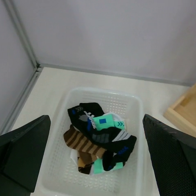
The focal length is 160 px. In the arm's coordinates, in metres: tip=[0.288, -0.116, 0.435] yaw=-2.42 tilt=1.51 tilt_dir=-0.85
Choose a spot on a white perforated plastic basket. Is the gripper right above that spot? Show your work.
White perforated plastic basket: at (104, 91)
Going straight down, the gripper lands at: (93, 186)
Offset right in the picture ≈ 0.036 m
Offset up in the picture ≈ 0.283 m
Picture right, in the arm's axes = (cos(yaw), sin(yaw)) = (cos(-2.42), sin(-2.42)) = (-0.751, -0.661)
Picture up, in the arm's axes = (-sin(yaw), cos(yaw)) = (0.661, -0.751)
Move = offset right × picture right + offset up × picture up = 0.036 × (-0.751, -0.661) + 0.283 × (0.661, -0.751) = (0.160, -0.236) m
Target = tip + move = (0.288, -0.116) + (0.160, -0.236) = (0.448, -0.352) m
Length of the move = √(0.160² + (-0.236)²) = 0.285 m
Lined up (within 0.02 m)? 0.285 ≥ 0.02, so no
